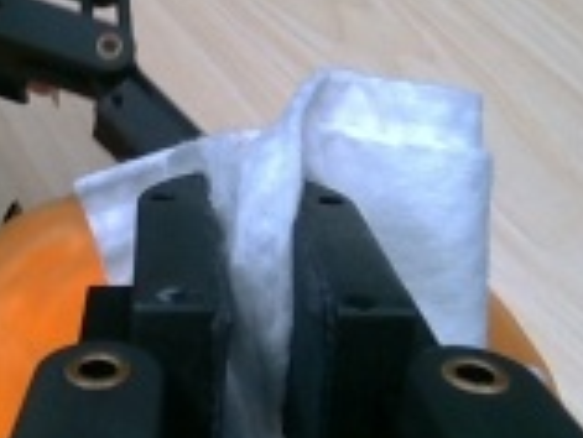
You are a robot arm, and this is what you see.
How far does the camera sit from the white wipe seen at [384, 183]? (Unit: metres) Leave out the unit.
0.111
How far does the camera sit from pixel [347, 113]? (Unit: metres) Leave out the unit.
0.112
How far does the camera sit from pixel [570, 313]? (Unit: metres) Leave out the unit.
0.256
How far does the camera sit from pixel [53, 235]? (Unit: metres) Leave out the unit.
0.130
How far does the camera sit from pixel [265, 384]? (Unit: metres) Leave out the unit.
0.090
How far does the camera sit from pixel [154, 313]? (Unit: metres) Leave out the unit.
0.072
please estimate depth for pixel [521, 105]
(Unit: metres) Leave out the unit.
0.305
